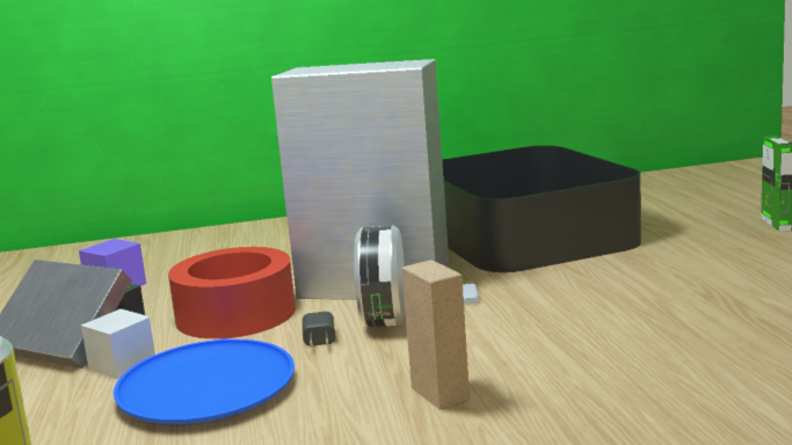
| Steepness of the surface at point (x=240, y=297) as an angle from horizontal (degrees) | 90 degrees |
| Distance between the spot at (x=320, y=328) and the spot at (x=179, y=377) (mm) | 119 mm |
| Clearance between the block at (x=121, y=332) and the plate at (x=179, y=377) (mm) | 11 mm |
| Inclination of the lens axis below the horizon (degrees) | 16 degrees |
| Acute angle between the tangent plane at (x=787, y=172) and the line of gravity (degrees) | 0 degrees |
